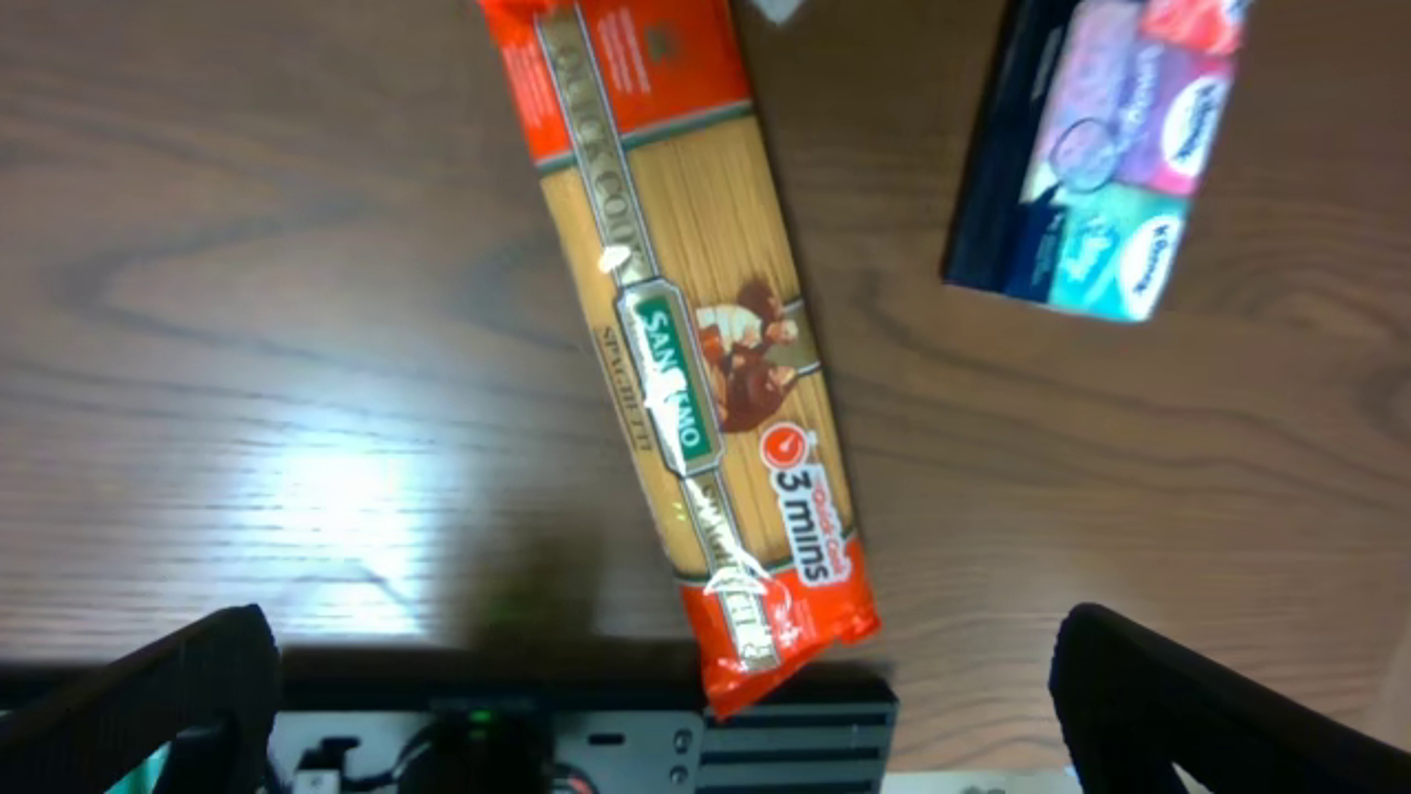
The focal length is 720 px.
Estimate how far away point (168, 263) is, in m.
0.262
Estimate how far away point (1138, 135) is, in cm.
27.0
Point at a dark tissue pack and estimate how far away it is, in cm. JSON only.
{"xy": [1114, 67], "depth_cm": 26.1}
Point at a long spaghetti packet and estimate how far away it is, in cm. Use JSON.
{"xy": [629, 84], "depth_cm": 24.9}
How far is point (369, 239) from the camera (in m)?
0.274
